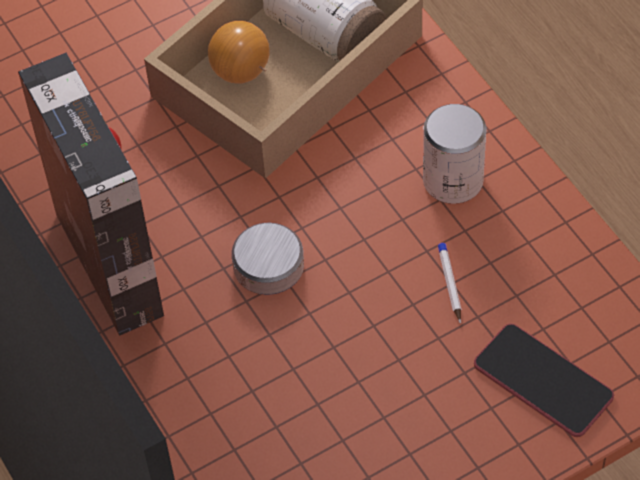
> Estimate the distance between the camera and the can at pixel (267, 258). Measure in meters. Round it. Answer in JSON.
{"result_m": 2.2}
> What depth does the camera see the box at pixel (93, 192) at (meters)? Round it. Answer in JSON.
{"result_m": 2.0}
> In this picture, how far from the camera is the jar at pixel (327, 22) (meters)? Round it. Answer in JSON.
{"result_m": 2.4}
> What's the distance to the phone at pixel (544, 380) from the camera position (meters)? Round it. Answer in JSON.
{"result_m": 2.1}
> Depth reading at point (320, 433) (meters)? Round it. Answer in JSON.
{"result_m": 2.1}
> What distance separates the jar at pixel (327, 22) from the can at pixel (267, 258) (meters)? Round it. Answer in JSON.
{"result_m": 0.3}
